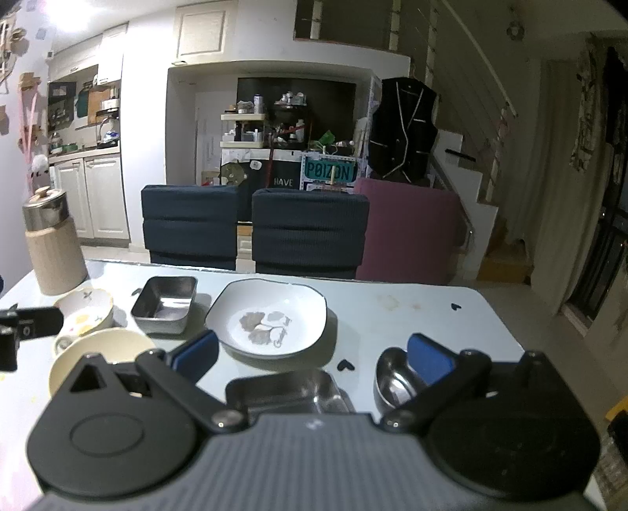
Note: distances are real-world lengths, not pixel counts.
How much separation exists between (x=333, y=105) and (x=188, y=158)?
128.3 cm

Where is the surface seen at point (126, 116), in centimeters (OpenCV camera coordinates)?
(-145.4, -116.8, 167.4)

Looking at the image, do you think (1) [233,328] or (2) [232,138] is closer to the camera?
(1) [233,328]

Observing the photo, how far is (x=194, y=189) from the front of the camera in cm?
90.6

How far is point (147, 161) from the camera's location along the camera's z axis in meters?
1.864

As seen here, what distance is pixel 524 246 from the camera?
2.481 metres

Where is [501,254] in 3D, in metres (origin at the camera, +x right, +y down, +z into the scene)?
(1.808, -0.133, 2.409)

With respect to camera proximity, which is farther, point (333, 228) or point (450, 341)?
point (333, 228)

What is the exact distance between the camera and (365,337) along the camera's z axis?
48.6 centimetres

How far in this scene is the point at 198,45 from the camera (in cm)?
145.0

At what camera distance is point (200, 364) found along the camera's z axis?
0.344 ft

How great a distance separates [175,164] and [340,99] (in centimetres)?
141.2

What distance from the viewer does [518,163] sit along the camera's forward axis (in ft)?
6.804

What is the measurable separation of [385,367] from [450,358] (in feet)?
1.064

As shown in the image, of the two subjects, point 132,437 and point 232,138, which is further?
point 232,138

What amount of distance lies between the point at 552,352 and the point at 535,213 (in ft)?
4.896

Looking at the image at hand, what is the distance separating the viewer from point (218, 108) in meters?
2.129
